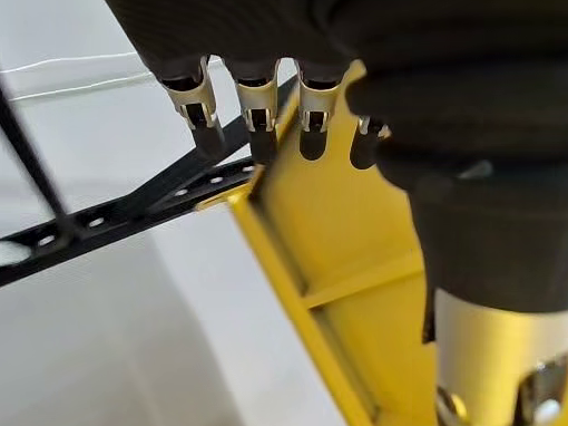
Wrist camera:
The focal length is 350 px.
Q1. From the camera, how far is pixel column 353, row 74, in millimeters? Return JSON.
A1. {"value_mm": 195}

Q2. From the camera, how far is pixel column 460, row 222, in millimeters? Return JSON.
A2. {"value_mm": 63}

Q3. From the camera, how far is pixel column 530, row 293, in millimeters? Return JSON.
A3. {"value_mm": 62}

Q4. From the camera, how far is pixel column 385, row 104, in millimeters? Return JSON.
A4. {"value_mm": 66}

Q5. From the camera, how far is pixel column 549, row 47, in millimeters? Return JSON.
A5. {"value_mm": 50}

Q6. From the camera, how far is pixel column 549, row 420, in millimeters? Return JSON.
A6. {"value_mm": 72}

